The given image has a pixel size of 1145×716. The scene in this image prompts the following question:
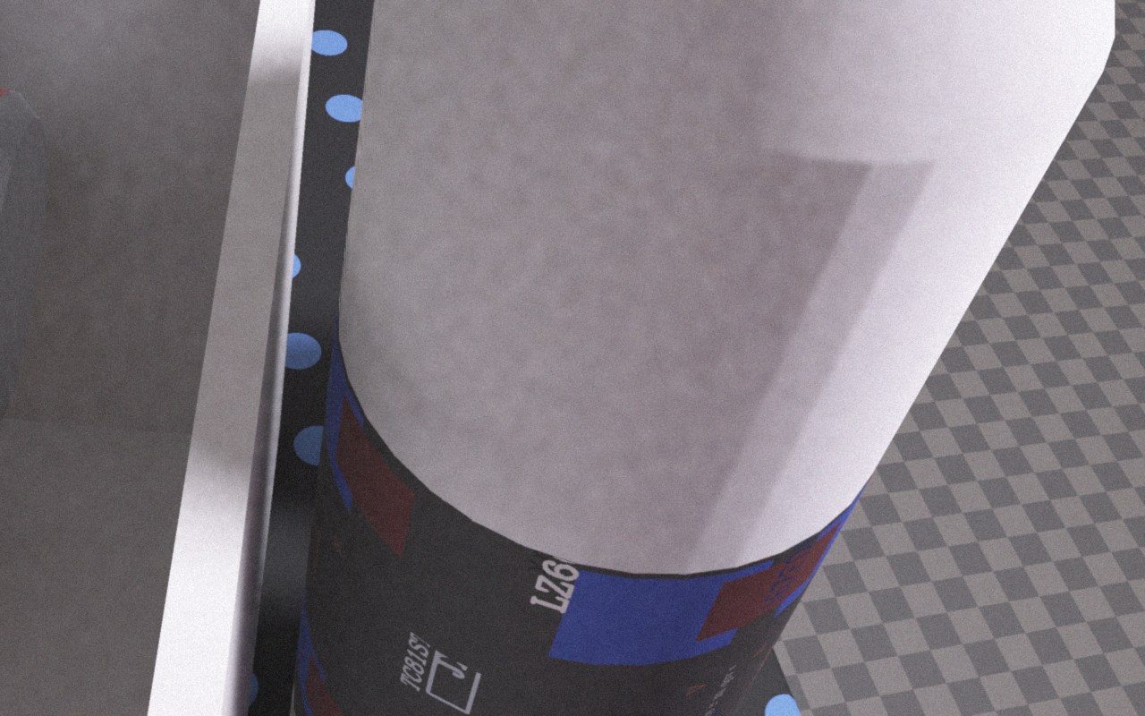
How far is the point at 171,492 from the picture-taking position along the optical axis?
384 millimetres

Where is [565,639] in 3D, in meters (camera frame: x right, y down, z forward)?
(-0.001, 0.041, 0.225)

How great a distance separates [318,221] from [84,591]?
142 mm

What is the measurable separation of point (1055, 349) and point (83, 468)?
1356 mm

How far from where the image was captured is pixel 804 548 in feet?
0.733

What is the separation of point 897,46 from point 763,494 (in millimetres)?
70

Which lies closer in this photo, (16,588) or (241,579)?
(241,579)

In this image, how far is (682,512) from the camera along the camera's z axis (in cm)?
20.1

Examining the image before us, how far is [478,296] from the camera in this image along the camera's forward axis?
0.183 meters

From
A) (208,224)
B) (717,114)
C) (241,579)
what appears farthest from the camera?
(208,224)

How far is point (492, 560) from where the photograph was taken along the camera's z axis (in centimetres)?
21.6

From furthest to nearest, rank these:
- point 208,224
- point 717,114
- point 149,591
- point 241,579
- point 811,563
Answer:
point 149,591
point 208,224
point 811,563
point 241,579
point 717,114

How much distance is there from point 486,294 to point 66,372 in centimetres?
22.6

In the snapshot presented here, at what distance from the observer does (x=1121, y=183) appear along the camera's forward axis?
5.886ft

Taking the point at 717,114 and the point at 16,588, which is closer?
the point at 717,114

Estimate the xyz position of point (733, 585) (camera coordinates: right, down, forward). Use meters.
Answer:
(0.023, 0.033, 0.220)

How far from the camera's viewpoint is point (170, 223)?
0.339 metres

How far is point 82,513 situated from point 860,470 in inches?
8.99

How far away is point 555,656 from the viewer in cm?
22.9

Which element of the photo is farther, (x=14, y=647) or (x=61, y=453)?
(x=61, y=453)

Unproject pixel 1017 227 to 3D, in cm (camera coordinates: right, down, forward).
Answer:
(49.5, -14.5, 170.5)

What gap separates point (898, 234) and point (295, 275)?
0.989ft

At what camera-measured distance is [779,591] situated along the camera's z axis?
0.232 metres
